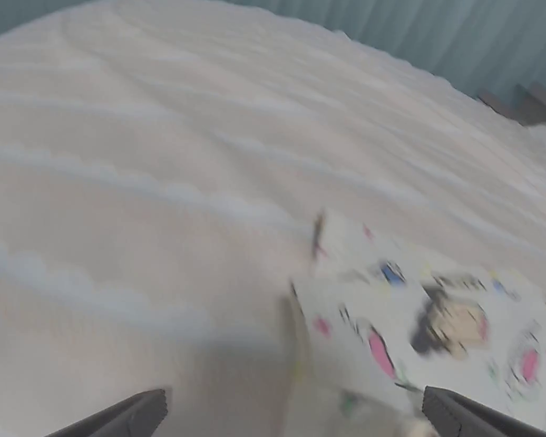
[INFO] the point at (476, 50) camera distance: 1027 millimeters
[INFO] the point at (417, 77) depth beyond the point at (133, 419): 626 millimeters
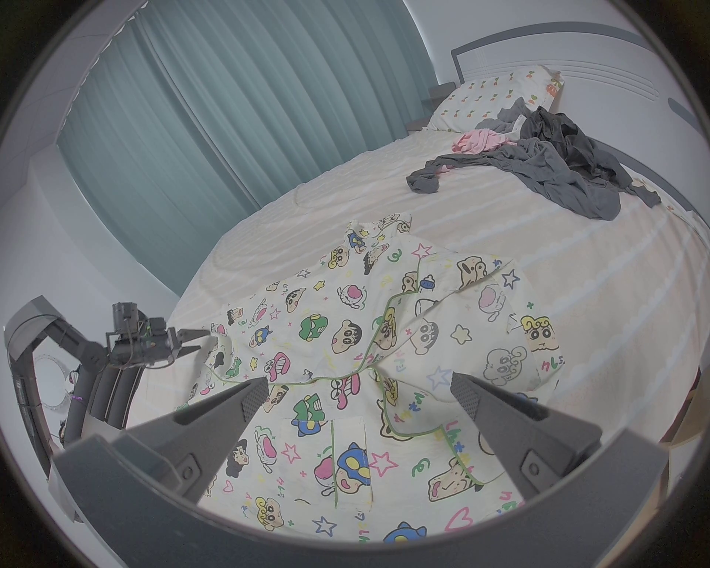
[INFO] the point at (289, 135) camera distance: 1100 millimeters
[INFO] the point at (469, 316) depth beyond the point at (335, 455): 39 millimeters
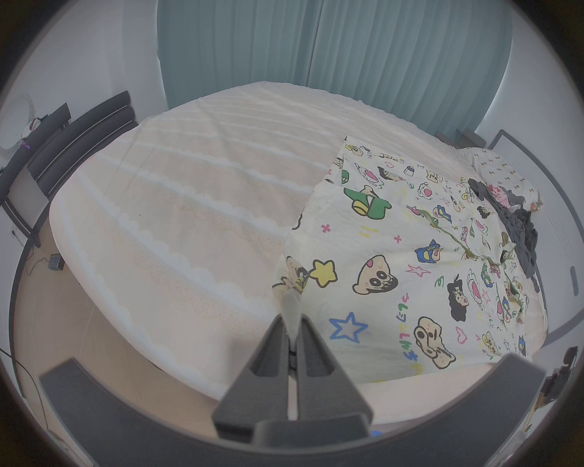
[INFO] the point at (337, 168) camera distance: 245 millimeters
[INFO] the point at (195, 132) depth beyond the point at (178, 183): 99 millimeters
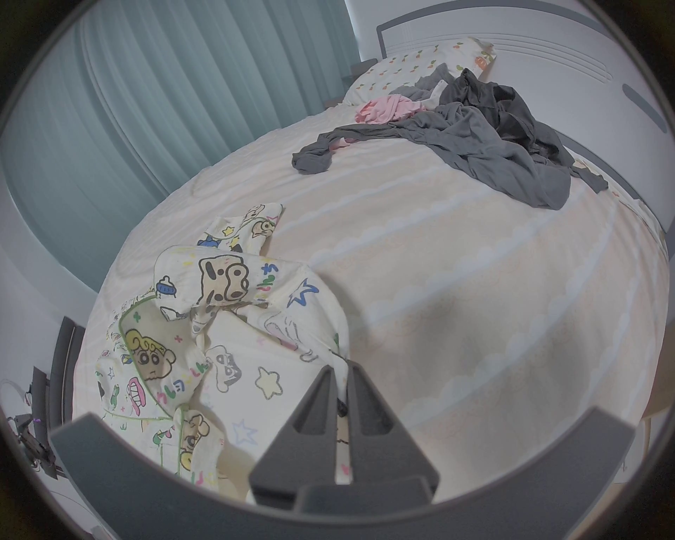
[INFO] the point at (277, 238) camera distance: 223 millimeters
